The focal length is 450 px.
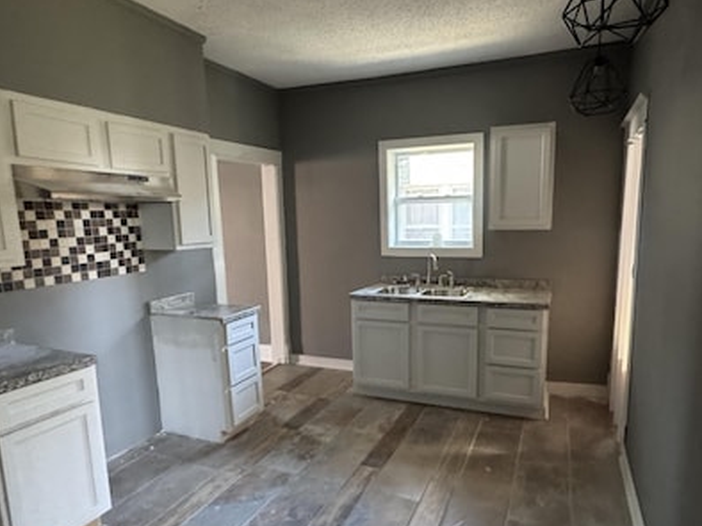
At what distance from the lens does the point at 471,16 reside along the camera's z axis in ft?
9.55

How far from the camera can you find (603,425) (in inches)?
119

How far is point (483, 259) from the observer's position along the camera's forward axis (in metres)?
3.86

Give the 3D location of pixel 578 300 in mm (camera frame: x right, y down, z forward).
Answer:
(1875, 316, 3569)

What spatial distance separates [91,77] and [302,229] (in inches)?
88.7

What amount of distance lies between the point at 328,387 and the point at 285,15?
2.86 m

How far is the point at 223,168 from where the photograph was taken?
4.97 m

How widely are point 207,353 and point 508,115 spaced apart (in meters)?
2.95

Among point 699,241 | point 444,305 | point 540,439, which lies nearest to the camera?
point 699,241

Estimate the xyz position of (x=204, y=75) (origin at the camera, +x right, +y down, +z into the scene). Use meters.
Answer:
(-1.03, -1.32, 3.41)

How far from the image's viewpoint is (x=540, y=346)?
3.08 metres

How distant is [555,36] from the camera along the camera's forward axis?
3216 millimetres

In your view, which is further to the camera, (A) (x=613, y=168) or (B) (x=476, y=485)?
(A) (x=613, y=168)

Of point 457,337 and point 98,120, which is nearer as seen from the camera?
point 98,120

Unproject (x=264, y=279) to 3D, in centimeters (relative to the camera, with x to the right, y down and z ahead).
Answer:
(-91, 19, 494)

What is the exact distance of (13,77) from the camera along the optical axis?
232cm

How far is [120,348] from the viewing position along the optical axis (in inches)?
115

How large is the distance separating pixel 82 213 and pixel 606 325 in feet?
12.3

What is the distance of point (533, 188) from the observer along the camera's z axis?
11.9ft

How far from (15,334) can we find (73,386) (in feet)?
1.78

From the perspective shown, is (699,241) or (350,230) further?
(350,230)

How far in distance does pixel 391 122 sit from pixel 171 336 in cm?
257

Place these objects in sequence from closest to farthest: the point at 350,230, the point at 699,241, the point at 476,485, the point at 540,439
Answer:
the point at 699,241 → the point at 476,485 → the point at 540,439 → the point at 350,230
